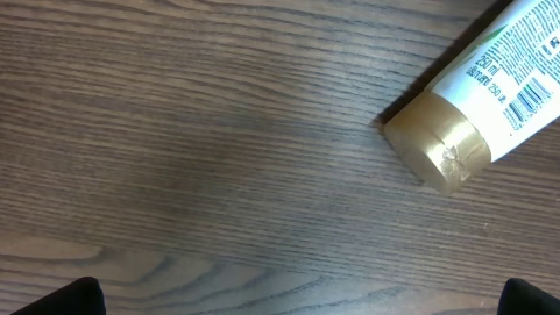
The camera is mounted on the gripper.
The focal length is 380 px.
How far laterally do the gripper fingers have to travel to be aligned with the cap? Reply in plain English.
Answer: Something like 65 millimetres to the right.
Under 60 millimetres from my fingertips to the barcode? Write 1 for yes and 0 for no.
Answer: 0
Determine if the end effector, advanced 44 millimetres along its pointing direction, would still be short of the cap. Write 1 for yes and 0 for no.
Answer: 1
